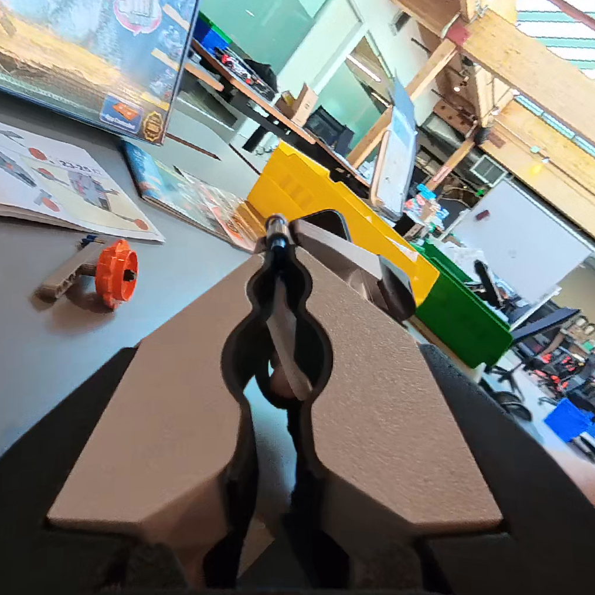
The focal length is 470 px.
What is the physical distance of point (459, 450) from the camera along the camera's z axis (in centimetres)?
7.5

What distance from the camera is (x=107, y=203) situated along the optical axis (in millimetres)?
376

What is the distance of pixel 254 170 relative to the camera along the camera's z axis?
1020mm

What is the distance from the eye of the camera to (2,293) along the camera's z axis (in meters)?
0.22

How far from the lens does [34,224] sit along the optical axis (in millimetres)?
288

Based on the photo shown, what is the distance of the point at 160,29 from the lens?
46.9 cm

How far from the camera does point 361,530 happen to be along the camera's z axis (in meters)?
0.07
